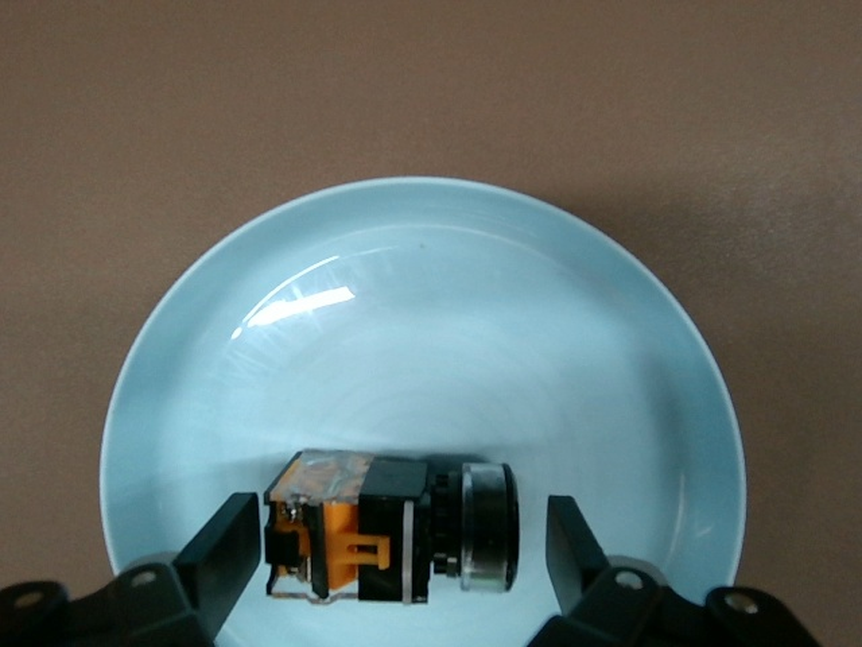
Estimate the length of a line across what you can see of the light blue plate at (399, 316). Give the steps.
Physical size ≈ 17.6 cm
Edges: (109, 412), (733, 412)
Size in the image = 733 - 109 = 624 px
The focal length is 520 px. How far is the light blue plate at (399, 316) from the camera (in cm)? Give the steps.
Depth = focal length · physical size / size in the image = 520 · 17.6 / 624 = 14.7 cm
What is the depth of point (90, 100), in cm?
15.9
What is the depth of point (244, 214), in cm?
16.1
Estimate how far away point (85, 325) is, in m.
0.166
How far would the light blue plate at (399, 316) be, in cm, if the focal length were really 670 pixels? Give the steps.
Depth = focal length · physical size / size in the image = 670 · 17.6 / 624 = 18.9 cm
